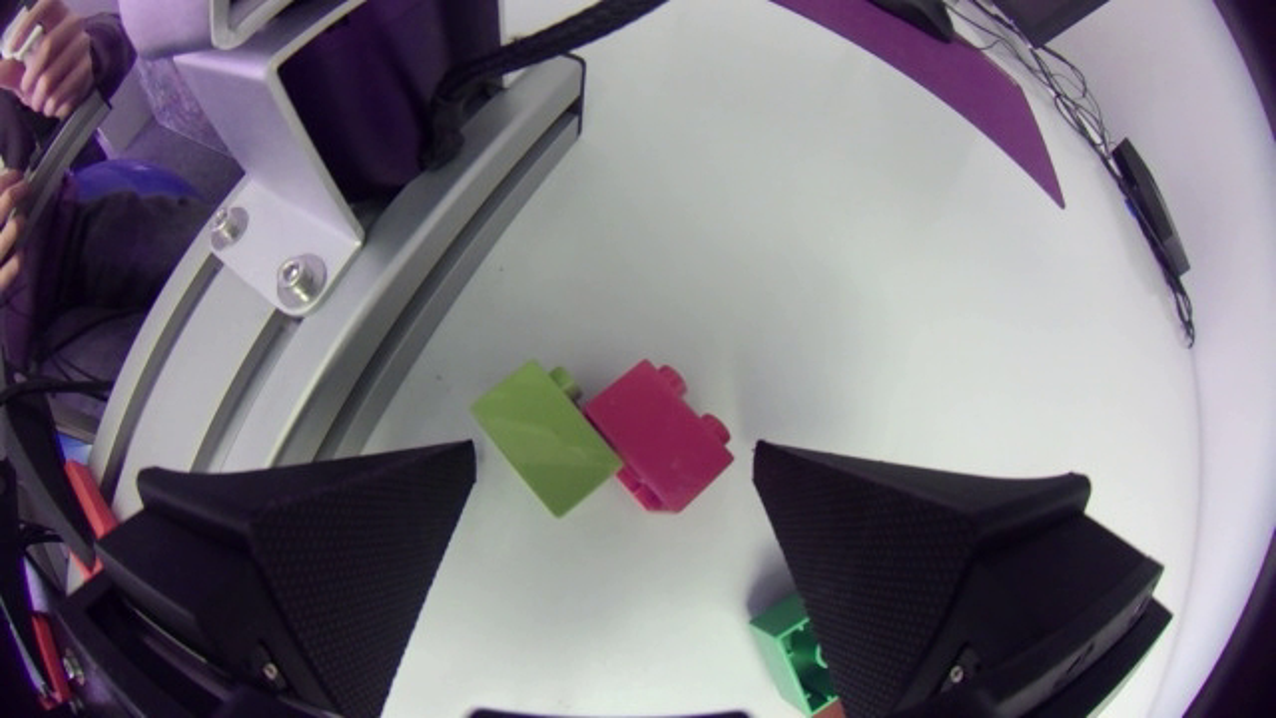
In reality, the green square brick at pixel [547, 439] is 1.8 centimeters wide.
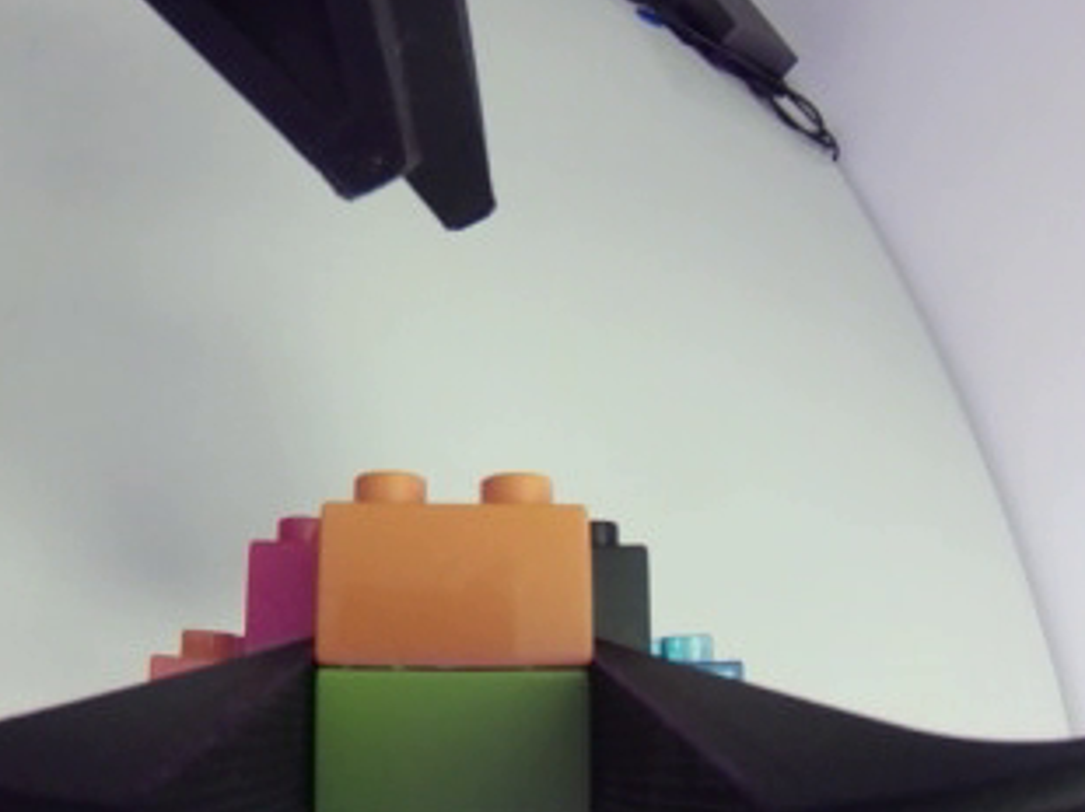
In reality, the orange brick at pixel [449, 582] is 1.9 centimeters wide.
